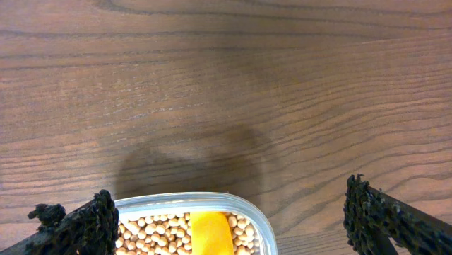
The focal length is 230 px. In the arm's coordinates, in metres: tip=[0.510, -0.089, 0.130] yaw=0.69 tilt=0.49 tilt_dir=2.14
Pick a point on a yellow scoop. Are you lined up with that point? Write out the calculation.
Yellow scoop: pixel (210, 230)
Spot straight below the gripper: (215, 168)
Error right in the image ≈ -0.004 m
Error up in the image ≈ -0.038 m
Image right, in the arm's axes = (cos(yaw), sin(yaw)) = (cos(0.69), sin(0.69)) = (0.771, 0.637)
Image up, in the arm's axes = (-sin(yaw), cos(yaw)) = (-0.637, 0.771)
Move = error right × image right + error up × image up = -0.004 × (0.771, 0.637) + (-0.038) × (-0.637, 0.771) = (0.021, -0.032) m
New position = tip + move = (0.510, -0.089) + (0.021, -0.032) = (0.531, -0.121) m
Length of the move = √(0.021² + (-0.032)²) = 0.038 m
Lined up (within 0.02 m)? 0.038 ≥ 0.02, so no
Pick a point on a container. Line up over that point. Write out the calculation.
Container: pixel (186, 202)
Spot straight below the gripper: (215, 168)
Error right in the image ≈ -0.022 m
Error up in the image ≈ -0.016 m
Image right, in the arm's axes = (cos(yaw), sin(yaw)) = (cos(0.69), sin(0.69)) = (0.771, 0.637)
Image up, in the arm's axes = (-sin(yaw), cos(yaw)) = (-0.637, 0.771)
Move = error right × image right + error up × image up = -0.022 × (0.771, 0.637) + (-0.016) × (-0.637, 0.771) = (-0.007, -0.026) m
New position = tip + move = (0.510, -0.089) + (-0.007, -0.026) = (0.503, -0.115) m
Length of the move = √((-0.007)² + (-0.026)²) = 0.027 m
Lined up already (within 0.02 m)? 0.027 ≥ 0.02, so no
